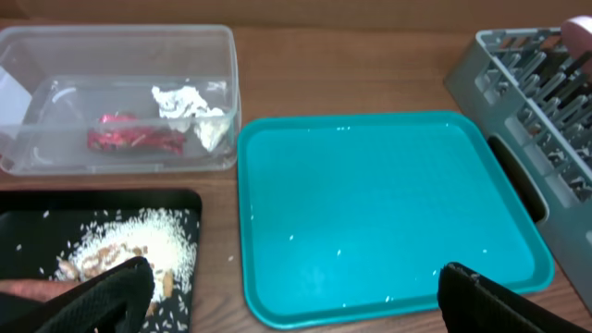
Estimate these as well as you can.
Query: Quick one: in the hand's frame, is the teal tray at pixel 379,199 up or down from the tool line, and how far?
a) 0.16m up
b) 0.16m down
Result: b
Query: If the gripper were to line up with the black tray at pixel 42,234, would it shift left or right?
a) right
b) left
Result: b
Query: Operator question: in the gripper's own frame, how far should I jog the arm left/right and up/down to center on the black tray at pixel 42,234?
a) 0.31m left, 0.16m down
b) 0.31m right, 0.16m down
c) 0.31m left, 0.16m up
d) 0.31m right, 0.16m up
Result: a
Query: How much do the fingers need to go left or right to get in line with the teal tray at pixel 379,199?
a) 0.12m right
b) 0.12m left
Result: a
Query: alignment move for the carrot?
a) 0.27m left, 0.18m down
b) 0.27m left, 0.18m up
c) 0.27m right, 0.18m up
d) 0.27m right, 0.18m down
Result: a
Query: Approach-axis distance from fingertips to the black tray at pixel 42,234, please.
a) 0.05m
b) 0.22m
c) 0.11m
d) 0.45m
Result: b
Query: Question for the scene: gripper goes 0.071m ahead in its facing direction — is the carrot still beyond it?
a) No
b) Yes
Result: b
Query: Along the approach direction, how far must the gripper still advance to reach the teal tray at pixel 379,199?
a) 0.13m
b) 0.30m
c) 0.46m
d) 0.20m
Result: b
